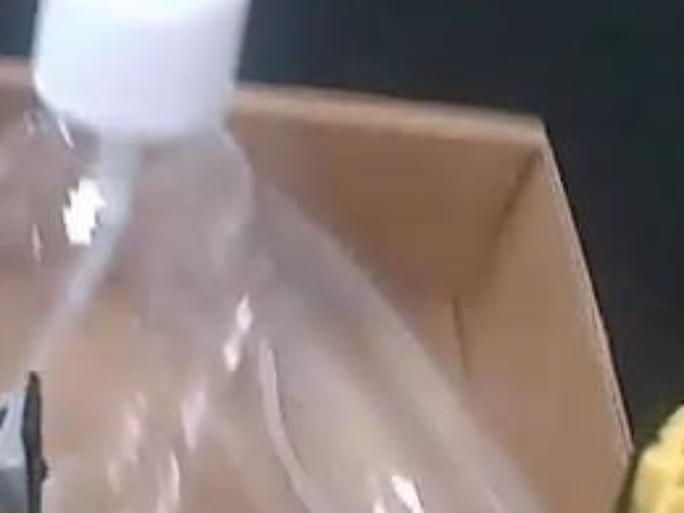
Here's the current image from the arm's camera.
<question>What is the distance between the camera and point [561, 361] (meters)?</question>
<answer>0.234m.</answer>
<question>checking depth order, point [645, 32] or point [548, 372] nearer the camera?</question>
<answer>Looks like point [548, 372].</answer>
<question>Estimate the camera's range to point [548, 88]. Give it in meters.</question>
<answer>Its depth is about 0.367m.</answer>
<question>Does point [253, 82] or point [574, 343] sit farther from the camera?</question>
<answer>Point [253, 82] is more distant.</answer>
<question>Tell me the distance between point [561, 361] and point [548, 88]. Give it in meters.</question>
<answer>Around 0.151m, point to point.</answer>
